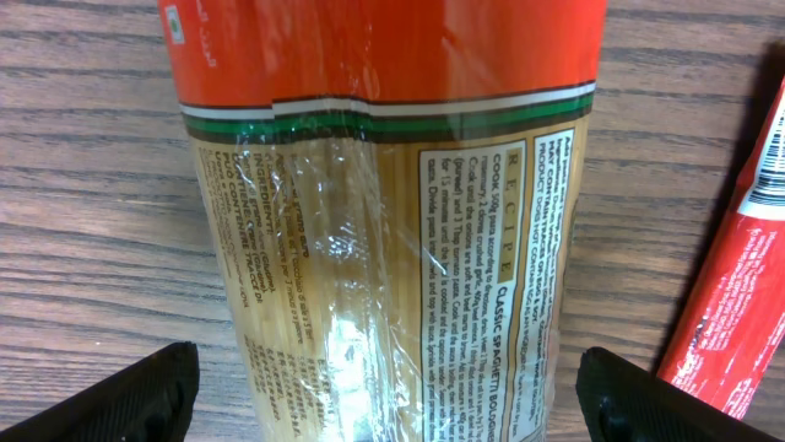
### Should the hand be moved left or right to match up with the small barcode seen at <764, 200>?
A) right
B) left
A

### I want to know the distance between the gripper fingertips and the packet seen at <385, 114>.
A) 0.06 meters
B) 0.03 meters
A

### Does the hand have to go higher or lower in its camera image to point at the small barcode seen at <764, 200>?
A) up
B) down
A

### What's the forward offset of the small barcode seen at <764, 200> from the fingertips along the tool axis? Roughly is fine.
0.02 meters.

